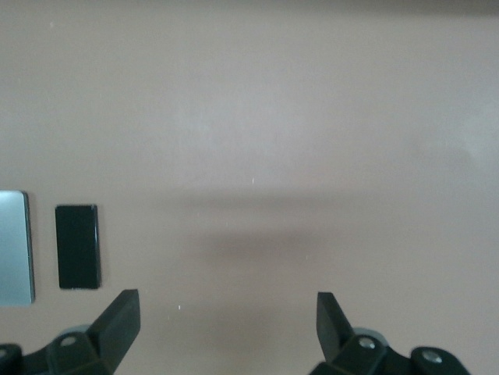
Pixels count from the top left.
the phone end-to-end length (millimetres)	158
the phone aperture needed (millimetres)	77
